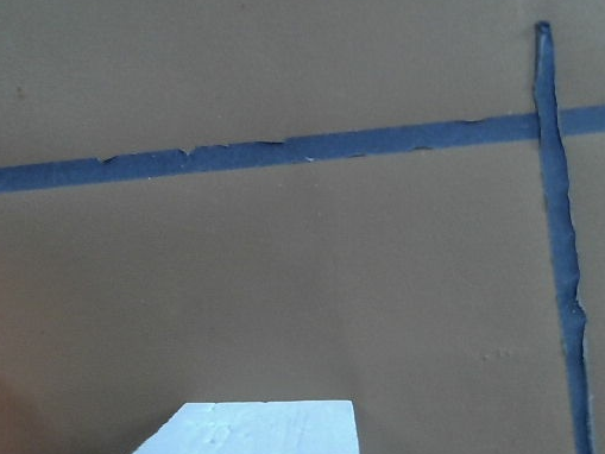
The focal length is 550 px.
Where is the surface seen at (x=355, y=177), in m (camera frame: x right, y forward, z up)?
(0.020, 0.204, 0.018)

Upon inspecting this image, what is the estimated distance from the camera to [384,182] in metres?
0.203

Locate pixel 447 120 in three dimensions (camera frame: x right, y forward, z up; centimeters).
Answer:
(5.3, 20.4, 3.9)

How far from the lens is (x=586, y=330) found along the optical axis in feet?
0.642

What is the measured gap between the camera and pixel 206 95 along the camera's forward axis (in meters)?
0.208

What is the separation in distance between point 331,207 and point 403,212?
0.087 feet

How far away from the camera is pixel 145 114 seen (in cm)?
20.9

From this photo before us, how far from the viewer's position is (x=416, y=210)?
0.202 m

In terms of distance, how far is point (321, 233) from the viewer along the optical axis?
203 mm

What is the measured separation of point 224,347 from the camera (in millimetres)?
201

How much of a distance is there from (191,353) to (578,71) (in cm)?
17.5

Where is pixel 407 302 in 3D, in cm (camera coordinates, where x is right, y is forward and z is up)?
(3.8, 19.9, -2.7)

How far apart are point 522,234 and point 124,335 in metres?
0.150

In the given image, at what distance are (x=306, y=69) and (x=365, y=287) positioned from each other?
8.3 cm

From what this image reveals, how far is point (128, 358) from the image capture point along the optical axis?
0.665 ft

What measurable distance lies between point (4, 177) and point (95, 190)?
35mm

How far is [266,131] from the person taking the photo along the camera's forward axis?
206 mm

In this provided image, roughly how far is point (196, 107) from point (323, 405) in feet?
0.387
